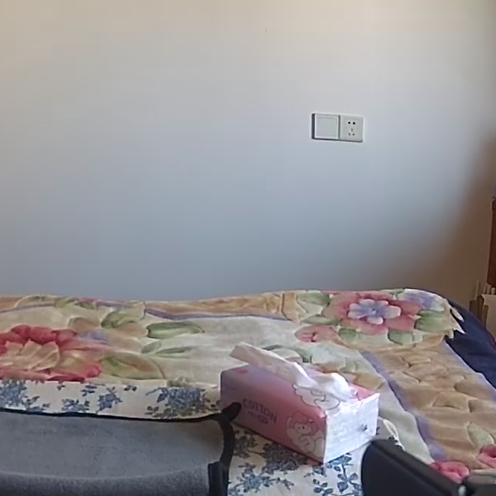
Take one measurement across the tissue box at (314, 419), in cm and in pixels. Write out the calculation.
Real size ~ 16.8 cm
Edge pixels: (221, 400), (376, 432)
Size in the image = sqrt((376 - 221)**2 + (432 - 400)**2) = 158 px
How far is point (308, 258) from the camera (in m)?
1.78
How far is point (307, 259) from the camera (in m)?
1.78
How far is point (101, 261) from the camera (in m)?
1.82
